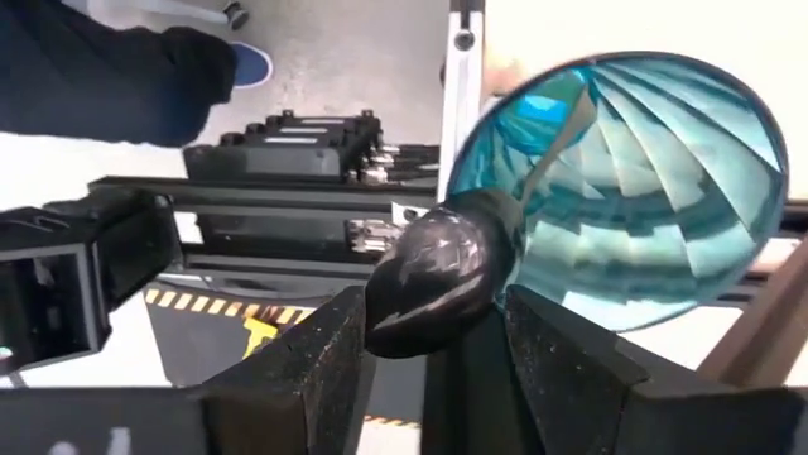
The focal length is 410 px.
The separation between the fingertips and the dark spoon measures 0.011 metres.
